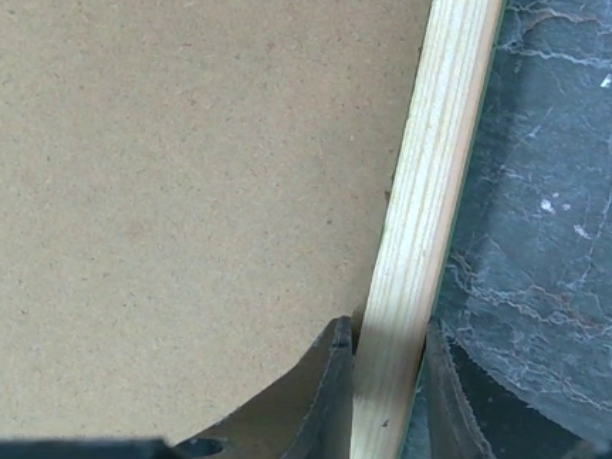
Estimate the distance that separates the surface at (585, 259) and the surface at (64, 206).
13.8 centimeters
Estimate the distance that separates the surface at (432, 23) and the surface at (273, 47).
4.2 centimeters
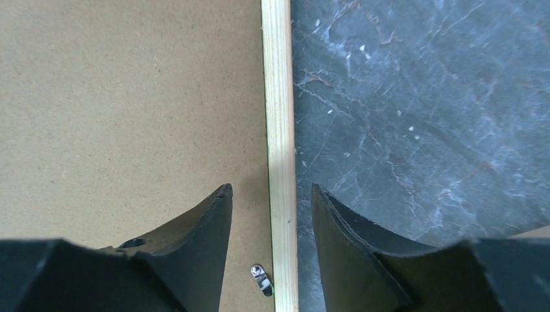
Estimate the distance that separates the surface at (199, 34) and the surface at (458, 61).
16.0 centimeters
Estimate the distance that separates the surface at (385, 36) and the surface at (259, 116).
9.1 centimeters
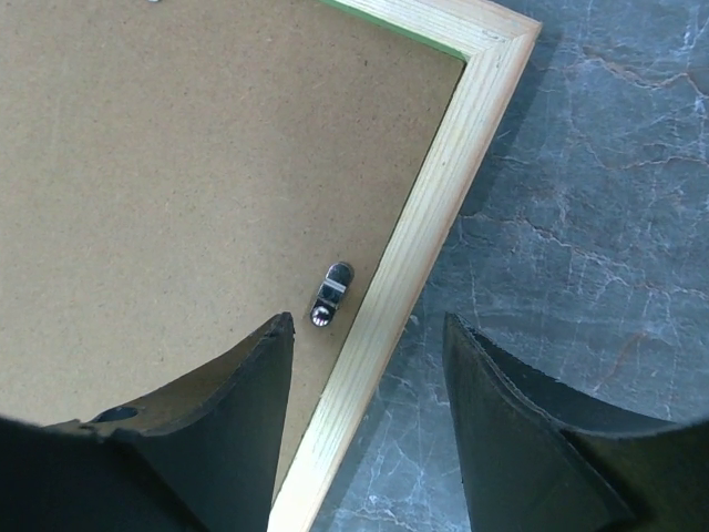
Estimate the distance that separates the surface at (11, 186) and the surface at (306, 90).
11.6 centimeters
Estimate the distance that separates the surface at (312, 493) and the surface at (706, 432).
16.6 centimeters
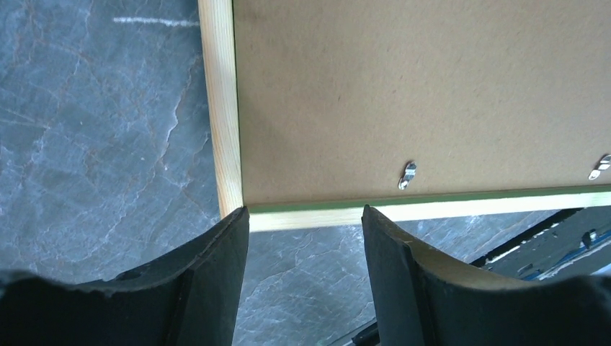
Estimate the distance that separates the surface at (132, 91) and the surface at (519, 16).
23.9 centimeters
Estimate the distance that separates the surface at (478, 200) and the surface at (106, 152).
27.1 centimeters
